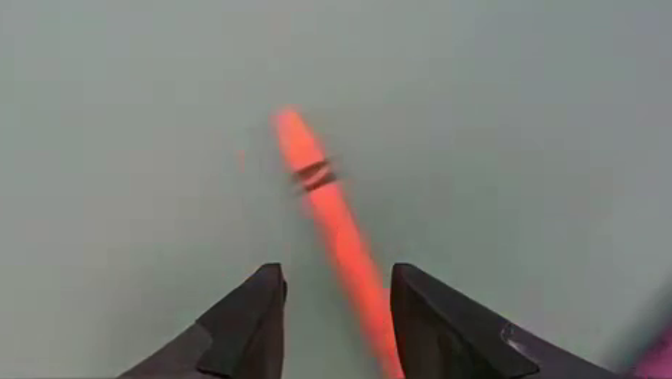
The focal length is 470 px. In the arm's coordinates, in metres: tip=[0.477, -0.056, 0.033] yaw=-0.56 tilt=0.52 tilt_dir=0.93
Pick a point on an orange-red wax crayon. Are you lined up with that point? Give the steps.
Orange-red wax crayon: pixel (341, 252)
Spot straight below the gripper: (322, 287)
Error right in the picture ≈ 0.005 m
Error up in the picture ≈ 0.010 m
Picture right, in the arm's axes = (cos(yaw), sin(yaw)) = (cos(-0.56), sin(-0.56)) = (0.847, -0.531)
Picture up, in the arm's axes = (-sin(yaw), cos(yaw)) = (0.531, 0.847)
Move = error right * picture right + error up * picture up = 0.005 * (0.847, -0.531) + 0.010 * (0.531, 0.847) = (0.010, 0.006) m
Goal = tip + move = (0.477, -0.056) + (0.010, 0.006) = (0.487, -0.050) m
Length of the move = sqrt(0.010^2 + 0.006^2) = 0.012 m
Lined up (within 0.02 m)? 0.012 < 0.02, so yes
